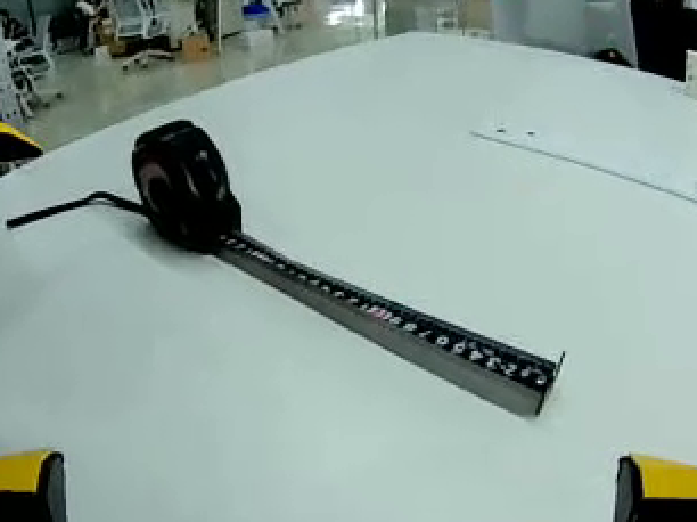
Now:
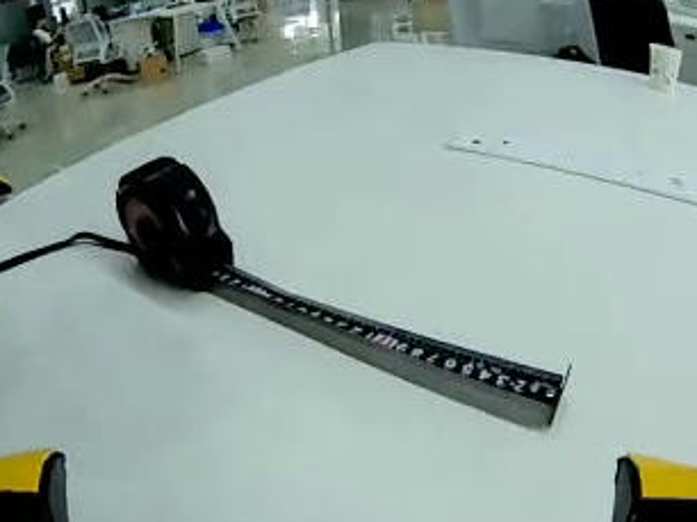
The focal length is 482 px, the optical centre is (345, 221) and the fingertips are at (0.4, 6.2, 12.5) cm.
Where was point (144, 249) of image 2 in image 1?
[157, 210]
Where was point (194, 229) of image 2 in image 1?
[204, 191]
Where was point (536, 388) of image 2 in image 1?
[527, 373]
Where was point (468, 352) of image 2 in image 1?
[461, 330]
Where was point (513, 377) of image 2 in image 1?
[505, 360]
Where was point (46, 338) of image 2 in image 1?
[55, 294]
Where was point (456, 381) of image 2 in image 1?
[448, 360]
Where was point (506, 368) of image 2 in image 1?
[499, 350]
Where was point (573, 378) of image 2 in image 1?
[565, 366]
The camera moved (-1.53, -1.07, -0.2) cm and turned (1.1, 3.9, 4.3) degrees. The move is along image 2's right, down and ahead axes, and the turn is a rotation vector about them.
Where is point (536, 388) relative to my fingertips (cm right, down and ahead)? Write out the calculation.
In image 1: (527, 373)
Lens distortion: large, but it has little effect on this depth
Corrected for the turn = (527, 373) rotated by (-1.1, -3.9, -4.3) degrees = (502, 367)
Parallax in x = 502 - 536 = -34 px
Pixels from centre = 502 - 345 = 157 px
Depth = (focal length × move right - pixels from centre × move ahead) / parallax = (482 × (-1.53) - 157 × (-0.2)) / (-34) = (-737.46 - (-31.4)) / (-34) = -706.06 / (-34) = 20.8 cm
Right of the camera ≈ 9.1 cm
Down from the camera ≈ 8.0 cm
Offset = (right, down, depth) - fingertips = (9.1, 8.0, 20.8) - (0.4, 6.2, 12.5) = (8.7, 1.8, 8.3) cm
Is that point where the fingertips would close? no
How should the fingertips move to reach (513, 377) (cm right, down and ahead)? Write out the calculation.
In image 1: (505, 360)
Lens distortion: large, but it has little effect on this depth
Corrected for the turn = (505, 360) rotated by (-1.1, -3.9, -4.3) degrees = (480, 356)
Parallax in x = 480 - 513 = -33 px
Pixels from centre = 480 - 345 = 135 px
Depth = (focal length × move right - pixels from centre × move ahead) / parallax = (482 × (-1.53) - 135 × (-0.2)) / (-33) = (-737.46 - (-27)) / (-33) = -710.46 / (-33) = 21.5 cm
Right of the camera ≈ 8.2 cm
Down from the camera ≈ 7.5 cm
Offset = (right, down, depth) - fingertips = (8.2, 7.5, 21.5) - (0.4, 6.2, 12.5) = (7.8, 1.3, 9.0) cm
Is that point where the fingertips would close? no
